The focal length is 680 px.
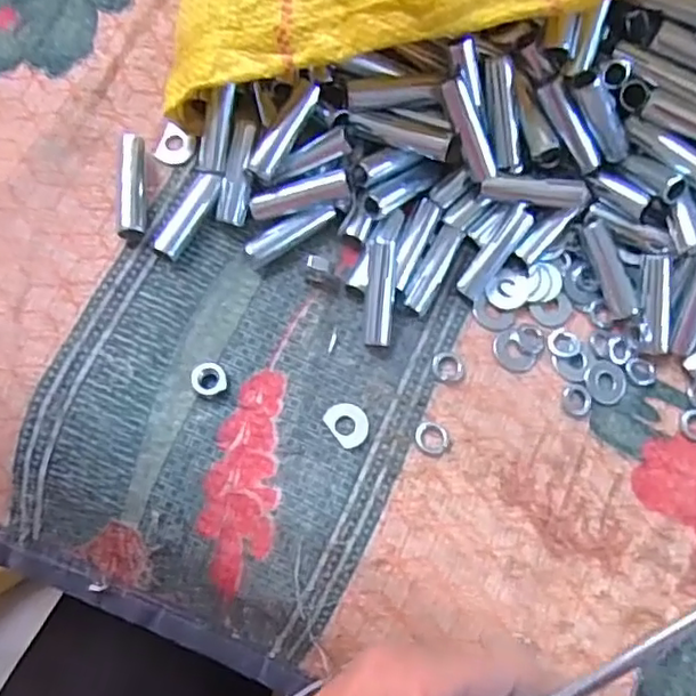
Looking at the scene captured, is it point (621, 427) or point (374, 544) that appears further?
point (621, 427)

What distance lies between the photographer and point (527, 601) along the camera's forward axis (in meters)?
0.258

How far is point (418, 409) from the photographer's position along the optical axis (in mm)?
279

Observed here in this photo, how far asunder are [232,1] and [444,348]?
0.514 ft

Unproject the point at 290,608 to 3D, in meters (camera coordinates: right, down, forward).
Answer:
(-0.023, 0.103, 0.269)

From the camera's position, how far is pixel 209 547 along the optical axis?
0.266 metres

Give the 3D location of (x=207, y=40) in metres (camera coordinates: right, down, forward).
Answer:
(-0.052, -0.114, 0.251)

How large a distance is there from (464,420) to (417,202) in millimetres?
95

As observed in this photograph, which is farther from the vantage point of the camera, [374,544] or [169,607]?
[169,607]

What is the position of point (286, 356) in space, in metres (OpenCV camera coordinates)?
(-0.025, 0.004, 0.277)

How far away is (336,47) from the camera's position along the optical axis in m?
0.238

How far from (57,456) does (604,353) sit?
228mm

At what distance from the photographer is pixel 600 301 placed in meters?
0.296

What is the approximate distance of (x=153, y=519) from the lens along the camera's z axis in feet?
0.871

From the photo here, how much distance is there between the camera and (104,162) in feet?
0.939

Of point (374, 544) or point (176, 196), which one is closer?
point (374, 544)

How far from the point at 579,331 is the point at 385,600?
0.462 feet

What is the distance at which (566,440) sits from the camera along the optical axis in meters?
0.283

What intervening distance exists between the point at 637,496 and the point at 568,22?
0.190 m

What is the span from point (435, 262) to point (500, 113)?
6.6 centimetres

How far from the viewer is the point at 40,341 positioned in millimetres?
262
